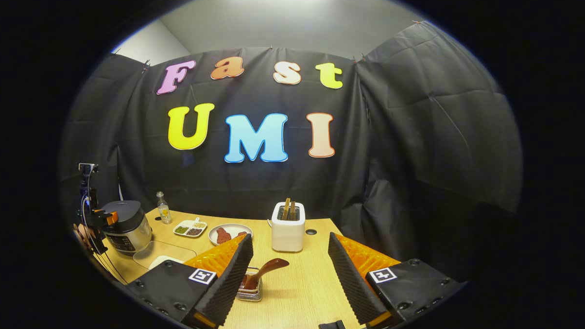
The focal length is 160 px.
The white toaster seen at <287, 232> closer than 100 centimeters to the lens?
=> Yes.
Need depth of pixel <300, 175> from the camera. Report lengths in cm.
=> 88.9 centimeters.
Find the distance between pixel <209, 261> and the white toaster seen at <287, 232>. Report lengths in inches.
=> 18.6 inches.
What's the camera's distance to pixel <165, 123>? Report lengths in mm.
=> 702 millimeters.
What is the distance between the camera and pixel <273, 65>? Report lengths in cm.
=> 82.6 centimeters.
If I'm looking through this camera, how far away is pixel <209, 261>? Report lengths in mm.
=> 77 millimeters.
